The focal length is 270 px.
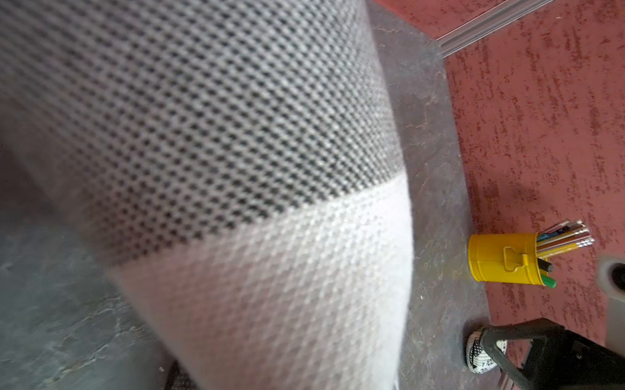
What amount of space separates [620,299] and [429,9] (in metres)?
0.510

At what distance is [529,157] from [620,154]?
0.131 meters

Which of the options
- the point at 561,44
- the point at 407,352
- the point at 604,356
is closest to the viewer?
the point at 604,356

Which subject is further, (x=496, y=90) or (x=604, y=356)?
(x=496, y=90)

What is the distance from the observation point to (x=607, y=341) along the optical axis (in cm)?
21.2

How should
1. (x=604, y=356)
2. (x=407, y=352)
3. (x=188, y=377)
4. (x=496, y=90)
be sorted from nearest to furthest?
(x=188, y=377) < (x=604, y=356) < (x=407, y=352) < (x=496, y=90)

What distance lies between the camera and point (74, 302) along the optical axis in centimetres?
16.0

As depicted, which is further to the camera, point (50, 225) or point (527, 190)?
point (527, 190)

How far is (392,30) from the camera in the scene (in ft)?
1.448

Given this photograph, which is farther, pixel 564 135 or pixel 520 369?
pixel 564 135

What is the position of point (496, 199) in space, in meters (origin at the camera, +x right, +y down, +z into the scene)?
(0.427, 0.009, 0.593)

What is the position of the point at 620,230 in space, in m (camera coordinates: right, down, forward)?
(0.560, 0.061, 0.450)

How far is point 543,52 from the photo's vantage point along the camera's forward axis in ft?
1.652

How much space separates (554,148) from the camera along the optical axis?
1.660ft

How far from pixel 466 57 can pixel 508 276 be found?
46.7 centimetres

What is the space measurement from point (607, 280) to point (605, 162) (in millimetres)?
404

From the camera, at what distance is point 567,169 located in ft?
1.621

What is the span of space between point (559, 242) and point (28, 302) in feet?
2.137

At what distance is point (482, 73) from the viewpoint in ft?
1.921

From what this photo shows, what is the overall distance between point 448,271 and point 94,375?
48.0 cm

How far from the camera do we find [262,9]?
0.147 ft

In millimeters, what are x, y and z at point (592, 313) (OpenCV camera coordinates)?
(548, 217, 487)

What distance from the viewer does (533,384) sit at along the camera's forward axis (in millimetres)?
216
